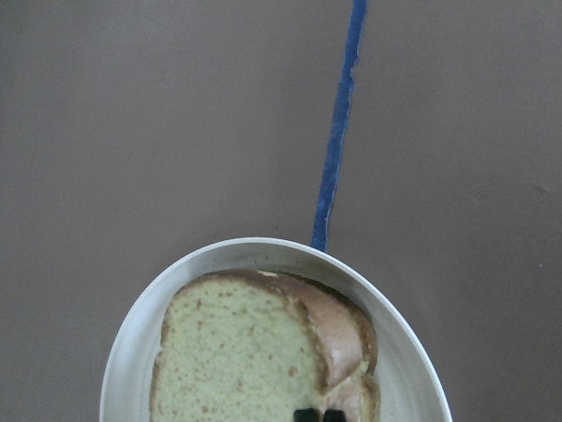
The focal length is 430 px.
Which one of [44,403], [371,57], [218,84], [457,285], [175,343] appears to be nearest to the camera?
[175,343]

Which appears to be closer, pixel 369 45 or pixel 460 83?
pixel 460 83

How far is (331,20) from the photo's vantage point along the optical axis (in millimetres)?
266

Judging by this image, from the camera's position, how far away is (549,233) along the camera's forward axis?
8.09 inches

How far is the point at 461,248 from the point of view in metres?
0.22

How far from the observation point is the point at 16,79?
1.263 feet

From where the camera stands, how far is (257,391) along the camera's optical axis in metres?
0.18

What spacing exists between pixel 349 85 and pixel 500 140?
0.09 m

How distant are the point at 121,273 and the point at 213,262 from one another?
0.09 meters

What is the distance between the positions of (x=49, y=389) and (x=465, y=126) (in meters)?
0.34

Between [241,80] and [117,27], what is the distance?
132 mm

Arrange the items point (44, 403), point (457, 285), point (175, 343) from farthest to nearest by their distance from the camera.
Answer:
1. point (44, 403)
2. point (457, 285)
3. point (175, 343)

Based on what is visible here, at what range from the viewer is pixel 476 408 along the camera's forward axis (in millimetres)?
209

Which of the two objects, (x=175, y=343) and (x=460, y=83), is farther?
(x=460, y=83)

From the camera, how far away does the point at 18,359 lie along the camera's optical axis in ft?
1.11

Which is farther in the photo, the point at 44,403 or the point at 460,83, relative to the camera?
the point at 44,403

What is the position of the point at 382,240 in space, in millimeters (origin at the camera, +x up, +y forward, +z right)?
(-16, 237, 56)

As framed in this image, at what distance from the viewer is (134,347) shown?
0.27m

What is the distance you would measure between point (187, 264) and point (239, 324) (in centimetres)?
8.3

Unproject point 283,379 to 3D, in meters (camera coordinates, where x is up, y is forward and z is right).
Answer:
(-0.067, 0.171, 0.001)

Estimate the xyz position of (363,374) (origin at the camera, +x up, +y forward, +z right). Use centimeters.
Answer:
(-7.7, 20.2, 3.9)

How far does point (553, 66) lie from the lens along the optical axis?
213 mm
